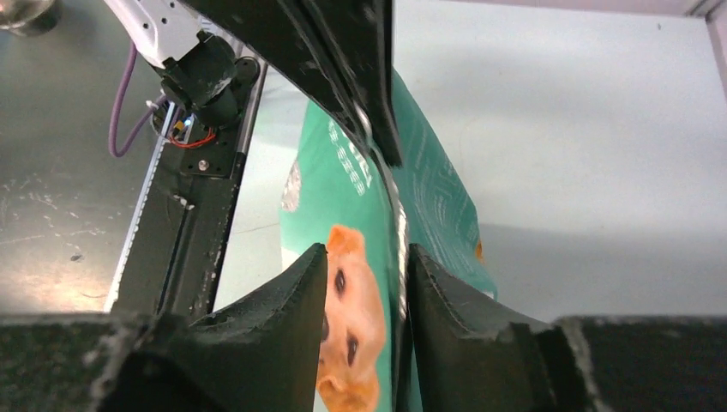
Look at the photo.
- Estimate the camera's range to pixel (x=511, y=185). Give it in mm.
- approximately 508 millimetres
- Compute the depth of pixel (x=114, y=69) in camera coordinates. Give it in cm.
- approximately 57.7 centimetres
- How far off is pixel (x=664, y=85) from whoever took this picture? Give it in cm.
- approximately 56.4 centimetres
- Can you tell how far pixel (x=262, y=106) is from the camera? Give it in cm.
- approximately 55.3 centimetres
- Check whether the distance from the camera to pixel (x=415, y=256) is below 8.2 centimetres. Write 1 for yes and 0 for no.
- 0
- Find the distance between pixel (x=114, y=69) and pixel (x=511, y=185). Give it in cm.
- approximately 63.1 centimetres
